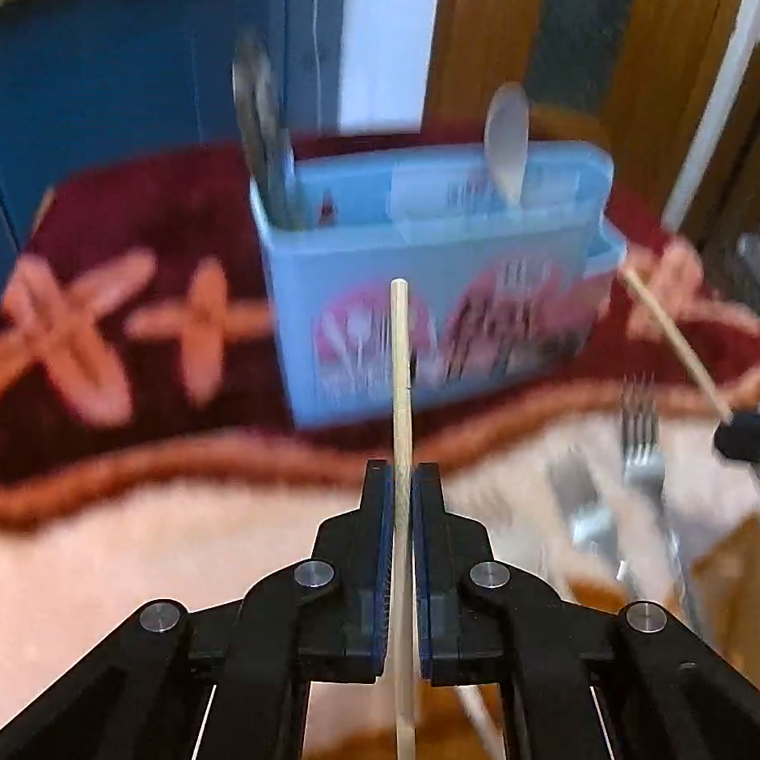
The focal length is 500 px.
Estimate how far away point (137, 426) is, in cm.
23.5
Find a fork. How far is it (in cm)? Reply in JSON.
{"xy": [640, 421], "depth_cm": 26.8}
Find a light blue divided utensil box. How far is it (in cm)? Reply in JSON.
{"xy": [505, 286], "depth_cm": 22.4}
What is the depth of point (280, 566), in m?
0.195
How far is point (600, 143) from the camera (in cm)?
139.2
